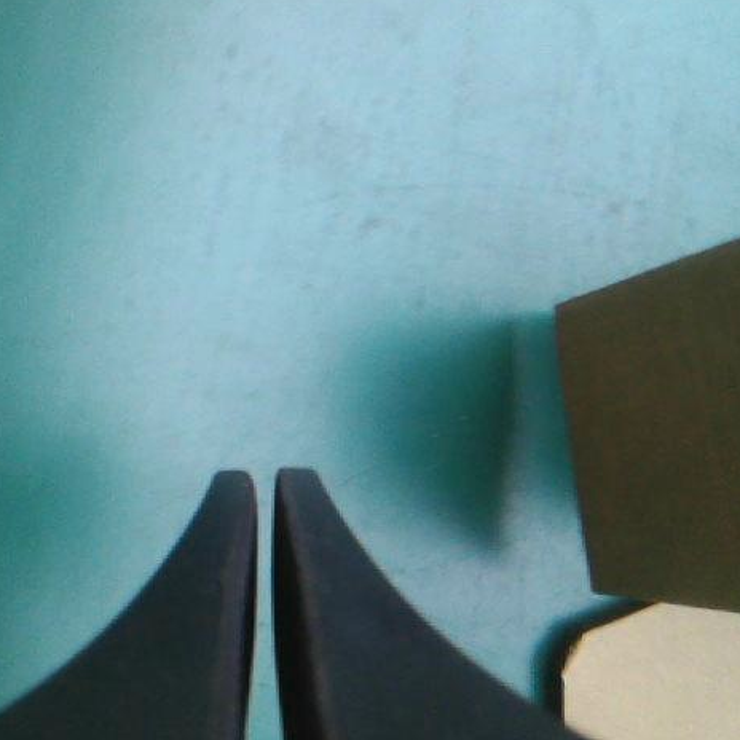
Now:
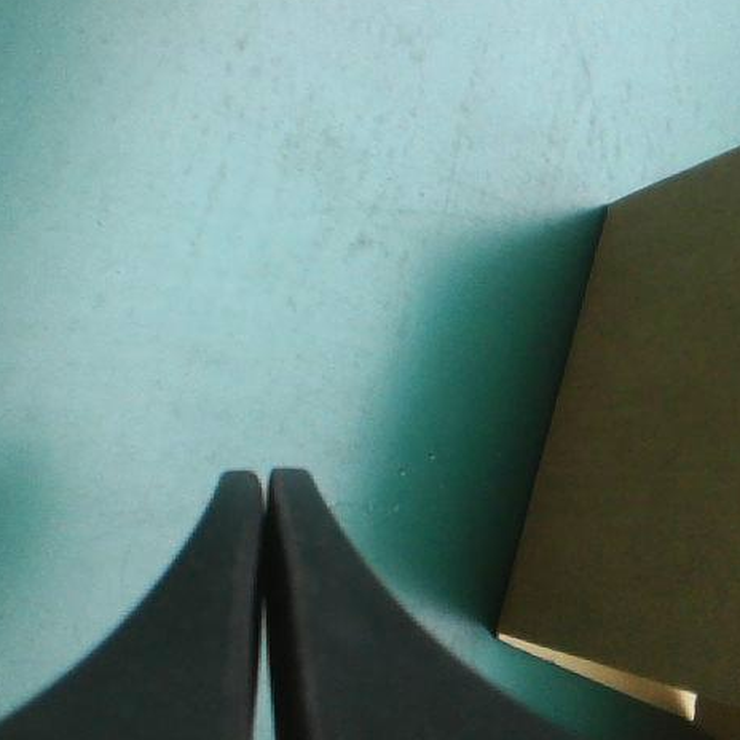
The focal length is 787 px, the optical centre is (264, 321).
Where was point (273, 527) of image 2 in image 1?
on the gripper
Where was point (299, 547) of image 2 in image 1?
on the gripper
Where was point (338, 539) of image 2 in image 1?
on the gripper
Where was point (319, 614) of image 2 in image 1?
on the gripper
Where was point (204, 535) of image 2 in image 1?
on the gripper
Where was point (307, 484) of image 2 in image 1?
on the gripper
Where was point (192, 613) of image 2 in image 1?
on the gripper
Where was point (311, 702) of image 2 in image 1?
on the gripper
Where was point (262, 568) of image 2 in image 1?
on the gripper
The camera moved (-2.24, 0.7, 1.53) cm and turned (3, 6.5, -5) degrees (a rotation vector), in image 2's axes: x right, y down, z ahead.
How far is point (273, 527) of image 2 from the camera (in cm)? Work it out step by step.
Same point in image 1: it moves with the camera, so can't triangulate
Depth by eye ≈ 9.9 cm
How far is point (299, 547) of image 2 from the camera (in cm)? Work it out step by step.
Same point in image 1: it moves with the camera, so can't triangulate
Depth by eye ≈ 9.2 cm
